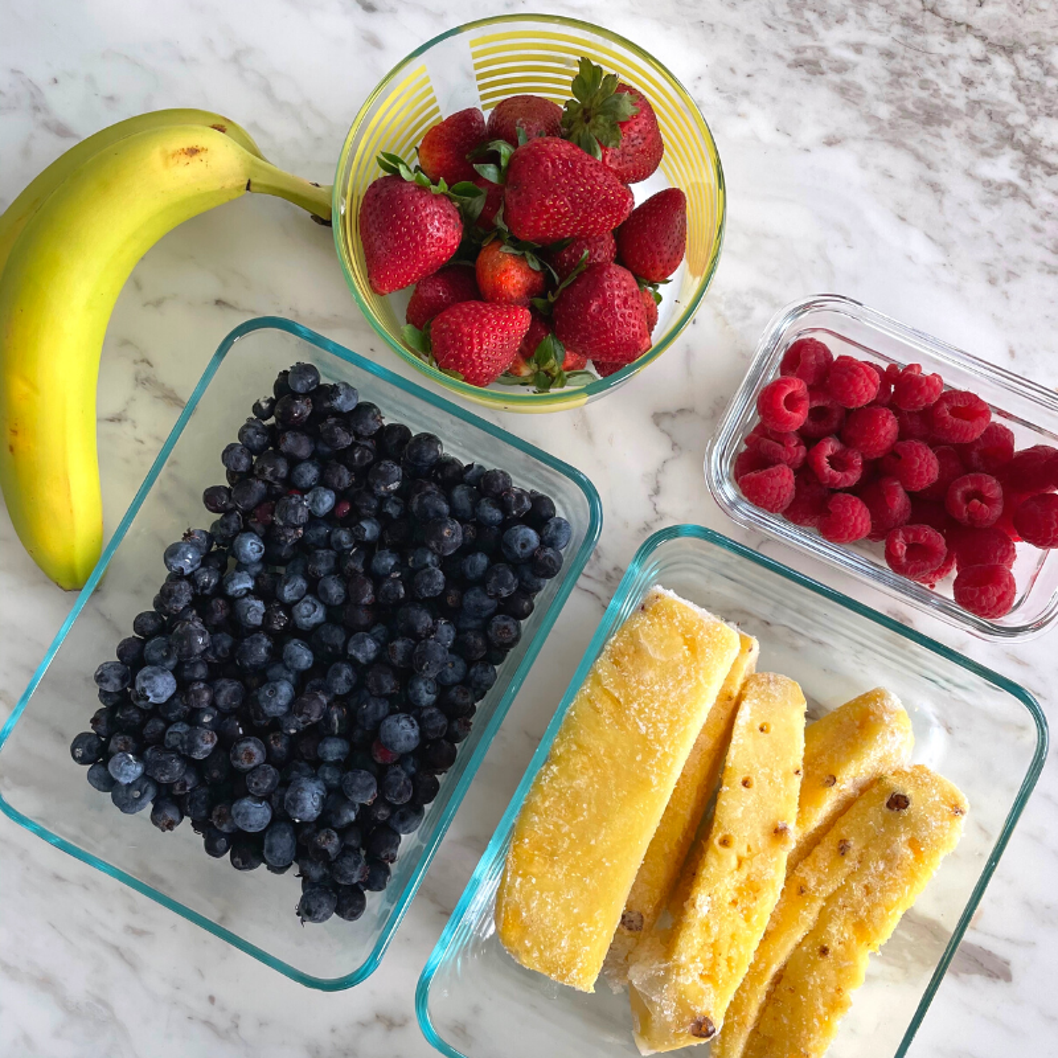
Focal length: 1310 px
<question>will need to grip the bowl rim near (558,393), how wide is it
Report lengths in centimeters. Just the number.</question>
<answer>15.4</answer>
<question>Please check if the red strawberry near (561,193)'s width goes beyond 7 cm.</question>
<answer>no</answer>
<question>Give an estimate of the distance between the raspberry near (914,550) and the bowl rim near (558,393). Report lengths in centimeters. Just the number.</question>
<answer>15.7</answer>
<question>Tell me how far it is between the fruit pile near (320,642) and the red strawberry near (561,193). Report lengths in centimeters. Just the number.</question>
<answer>19.9</answer>
